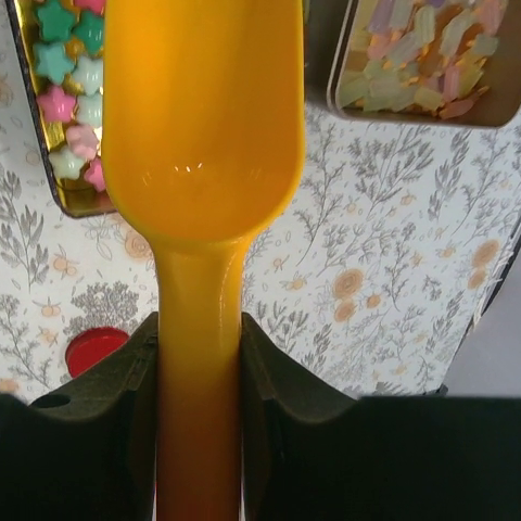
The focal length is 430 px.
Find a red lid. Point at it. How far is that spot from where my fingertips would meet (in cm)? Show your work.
Where the fingertips would meet: at (201, 320), depth ~ 14.9 cm
Red lid: at (98, 342), depth ~ 38.4 cm
Ahead = object depth - fingertip depth = 38.4 - 14.9 = 23.5 cm
Right of the fingertips ~ -9.5 cm
Down from the fingertips ~ 5.0 cm
Total distance = sqrt(ahead**2 + right**2 + down**2) = sqrt(23.5**2 + (-9.5)**2 + 5.0**2) = 25.8 cm
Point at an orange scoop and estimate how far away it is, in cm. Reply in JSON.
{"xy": [203, 145], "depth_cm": 9.6}
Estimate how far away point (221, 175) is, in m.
0.097
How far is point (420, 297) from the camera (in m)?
0.530
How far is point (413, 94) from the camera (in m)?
0.357
